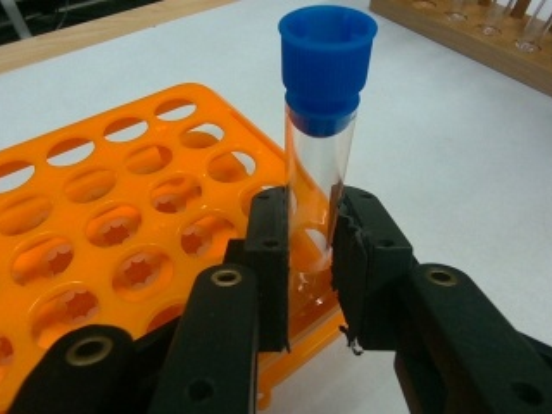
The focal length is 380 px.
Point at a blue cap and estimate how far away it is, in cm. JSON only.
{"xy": [328, 31], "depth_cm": 5.7}
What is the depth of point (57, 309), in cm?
10.5
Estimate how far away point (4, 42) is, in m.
1.59
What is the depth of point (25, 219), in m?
0.12
